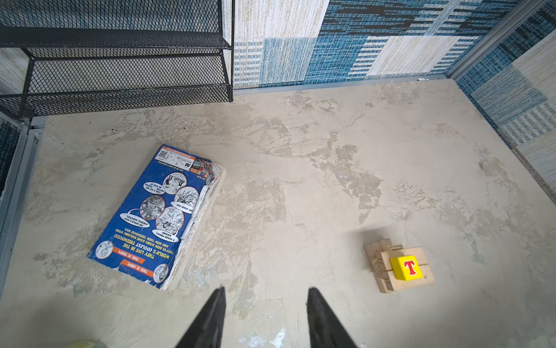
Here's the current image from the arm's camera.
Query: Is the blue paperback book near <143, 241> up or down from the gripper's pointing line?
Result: down
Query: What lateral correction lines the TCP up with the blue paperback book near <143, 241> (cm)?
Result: left 18.1 cm
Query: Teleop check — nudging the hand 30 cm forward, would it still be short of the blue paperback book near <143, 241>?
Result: no
